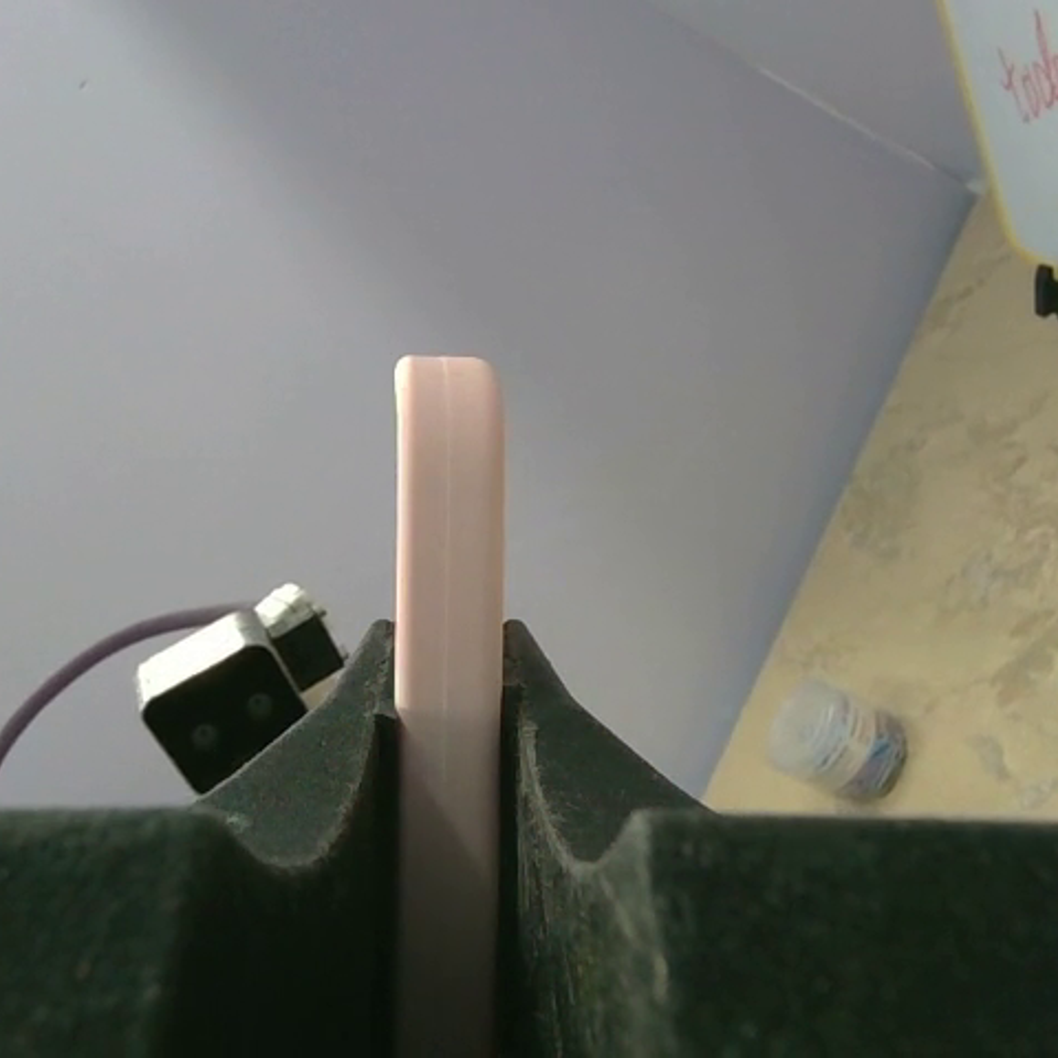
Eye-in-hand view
the small round container width estimate (inches) = 2.0
lens-to-small round container distance (inches) = 20.9
